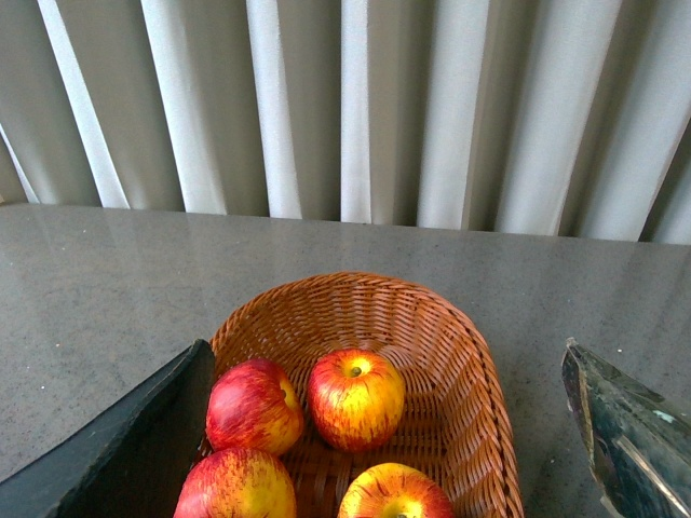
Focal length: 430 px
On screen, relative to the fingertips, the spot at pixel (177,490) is lower.
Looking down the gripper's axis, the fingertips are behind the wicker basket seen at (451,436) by 13.9 centimetres.
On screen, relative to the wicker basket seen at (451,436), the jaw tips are higher.
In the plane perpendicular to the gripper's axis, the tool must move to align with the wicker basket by 7.2 centimetres to the right and 20.5 centimetres down.
